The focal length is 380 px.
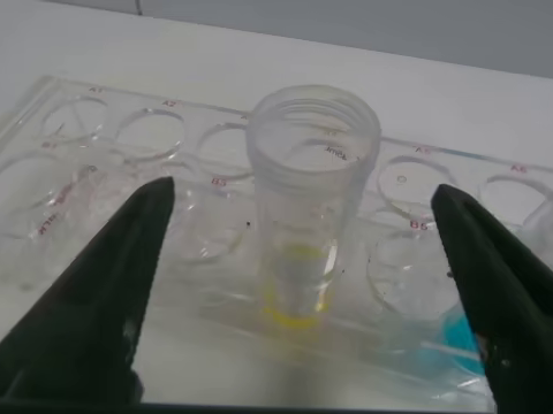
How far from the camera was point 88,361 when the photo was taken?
0.230ft

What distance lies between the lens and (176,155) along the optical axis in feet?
0.808

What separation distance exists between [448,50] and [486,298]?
0.261 metres

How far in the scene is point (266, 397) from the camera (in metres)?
0.164

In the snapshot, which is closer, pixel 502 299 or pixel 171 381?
pixel 502 299

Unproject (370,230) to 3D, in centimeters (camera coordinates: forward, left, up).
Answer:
(22.0, -5.5, -1.4)

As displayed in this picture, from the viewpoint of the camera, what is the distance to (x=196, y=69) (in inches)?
11.72

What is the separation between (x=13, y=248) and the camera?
200 millimetres

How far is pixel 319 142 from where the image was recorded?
0.261 metres

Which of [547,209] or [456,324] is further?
[547,209]

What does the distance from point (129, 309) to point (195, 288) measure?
10.0 cm

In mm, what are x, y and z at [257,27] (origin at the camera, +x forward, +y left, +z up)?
(315, 16, 151)

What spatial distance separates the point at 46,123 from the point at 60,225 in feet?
0.302

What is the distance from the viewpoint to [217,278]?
18.6 centimetres

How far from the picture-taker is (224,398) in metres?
0.163

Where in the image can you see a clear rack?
(42, 183)

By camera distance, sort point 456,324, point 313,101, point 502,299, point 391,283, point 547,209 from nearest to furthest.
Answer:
1. point 502,299
2. point 456,324
3. point 391,283
4. point 547,209
5. point 313,101

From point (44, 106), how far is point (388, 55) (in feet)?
0.882
